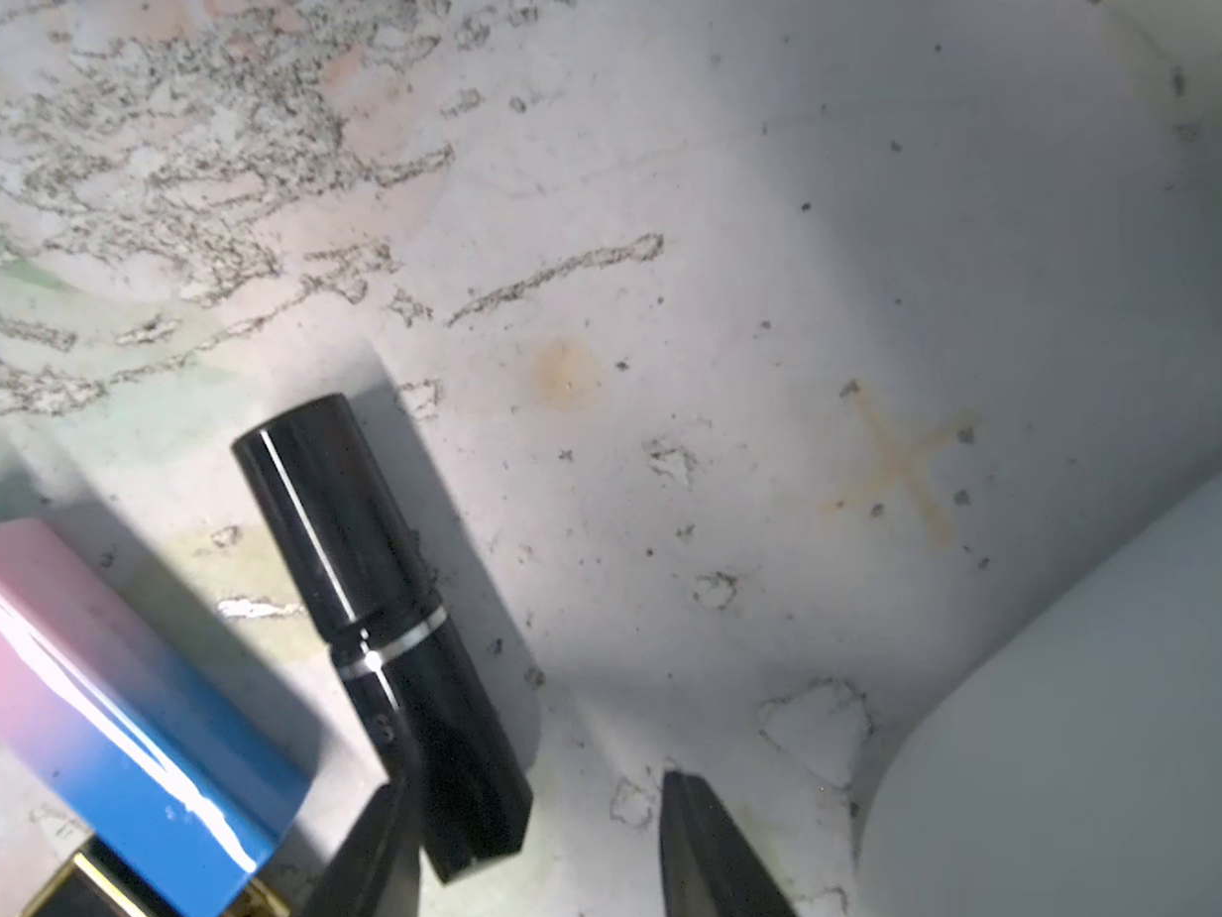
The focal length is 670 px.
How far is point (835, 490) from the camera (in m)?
0.12
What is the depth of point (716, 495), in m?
0.12
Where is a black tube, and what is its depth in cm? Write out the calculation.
Pixel: (306, 460)
Edges: (283, 414), (495, 857)
Span in pixels = sqrt((495 - 283)^2 + (857 - 414)^2) = 491 px
Actual span ≈ 7.6 cm
Distance from the camera = focal length * actual span / span in pixels = 670 * 7.6 / 491 = 10.4 cm
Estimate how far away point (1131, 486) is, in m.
0.12
